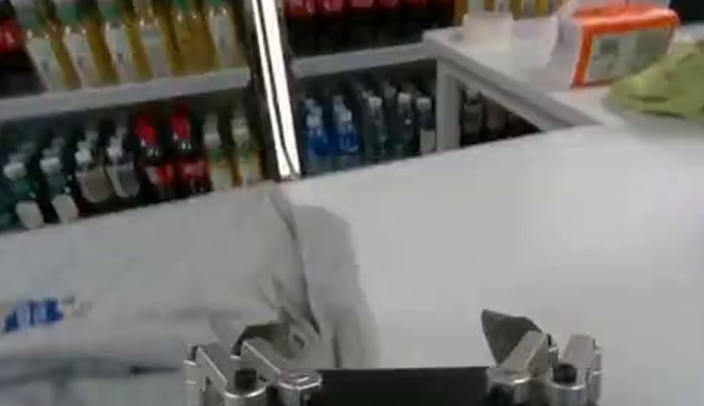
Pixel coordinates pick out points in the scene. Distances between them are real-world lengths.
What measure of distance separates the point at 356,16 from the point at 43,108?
70.6 cm

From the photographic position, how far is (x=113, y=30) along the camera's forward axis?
1.05 m

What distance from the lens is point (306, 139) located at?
120.8 cm

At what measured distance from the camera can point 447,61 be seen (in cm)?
101.7

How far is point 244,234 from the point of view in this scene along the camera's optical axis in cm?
40.3

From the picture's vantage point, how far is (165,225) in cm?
42.4

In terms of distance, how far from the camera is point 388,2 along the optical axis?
1.16 metres

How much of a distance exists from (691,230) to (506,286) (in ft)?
0.56

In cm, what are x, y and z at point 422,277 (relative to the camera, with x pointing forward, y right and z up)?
(34.2, 5.0, -5.3)

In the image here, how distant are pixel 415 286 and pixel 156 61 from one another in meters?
0.96

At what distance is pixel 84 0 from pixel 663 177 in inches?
44.03

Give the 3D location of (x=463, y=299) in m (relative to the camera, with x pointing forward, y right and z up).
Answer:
(0.318, 0.075, -0.064)

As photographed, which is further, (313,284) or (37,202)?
(37,202)

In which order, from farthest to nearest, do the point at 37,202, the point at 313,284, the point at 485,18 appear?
1. the point at 37,202
2. the point at 485,18
3. the point at 313,284

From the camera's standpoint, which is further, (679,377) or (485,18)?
(485,18)

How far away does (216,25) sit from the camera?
42.85 inches

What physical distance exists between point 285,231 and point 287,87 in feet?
2.35

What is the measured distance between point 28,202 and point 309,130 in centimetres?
66.3

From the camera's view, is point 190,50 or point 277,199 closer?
point 277,199

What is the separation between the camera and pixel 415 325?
0.30 m

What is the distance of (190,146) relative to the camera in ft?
3.85

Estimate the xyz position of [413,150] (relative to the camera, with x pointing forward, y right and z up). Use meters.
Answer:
(1.332, 0.170, 0.141)

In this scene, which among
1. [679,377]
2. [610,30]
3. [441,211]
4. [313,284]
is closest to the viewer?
[679,377]
